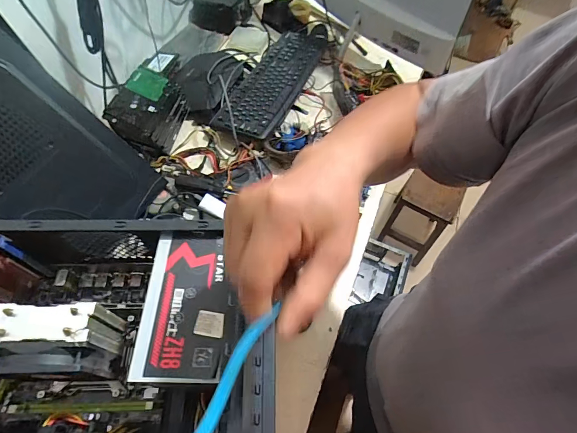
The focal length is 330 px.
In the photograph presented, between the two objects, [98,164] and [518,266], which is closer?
[518,266]

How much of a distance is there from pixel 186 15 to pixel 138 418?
3.313 ft

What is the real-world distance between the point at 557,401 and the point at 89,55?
85.2 centimetres

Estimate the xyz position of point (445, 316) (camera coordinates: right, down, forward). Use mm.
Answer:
(138, 88, 294)

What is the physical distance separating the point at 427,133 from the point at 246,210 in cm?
21.6

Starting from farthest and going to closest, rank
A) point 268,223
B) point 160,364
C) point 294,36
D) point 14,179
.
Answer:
point 294,36
point 14,179
point 160,364
point 268,223

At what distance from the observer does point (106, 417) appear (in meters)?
0.37

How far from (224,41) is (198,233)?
851 mm

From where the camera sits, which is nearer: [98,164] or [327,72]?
[98,164]

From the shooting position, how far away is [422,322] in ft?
1.10

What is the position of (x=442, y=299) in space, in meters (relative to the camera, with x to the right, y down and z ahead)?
(0.140, 0.075, 0.305)

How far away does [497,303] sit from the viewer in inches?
9.44

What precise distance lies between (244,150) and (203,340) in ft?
1.81

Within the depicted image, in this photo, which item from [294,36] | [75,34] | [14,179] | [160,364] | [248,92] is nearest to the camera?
[160,364]

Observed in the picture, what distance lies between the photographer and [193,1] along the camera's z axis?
0.95m

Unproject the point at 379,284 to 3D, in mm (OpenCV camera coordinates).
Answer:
(392, 294, 1444)

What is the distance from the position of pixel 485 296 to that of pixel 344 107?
2.163 ft

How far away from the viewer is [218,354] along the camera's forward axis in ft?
0.90

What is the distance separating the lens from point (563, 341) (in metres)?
0.20

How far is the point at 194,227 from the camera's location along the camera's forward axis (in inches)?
12.73

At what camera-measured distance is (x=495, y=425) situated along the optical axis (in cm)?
24.2

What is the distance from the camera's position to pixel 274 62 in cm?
88.7
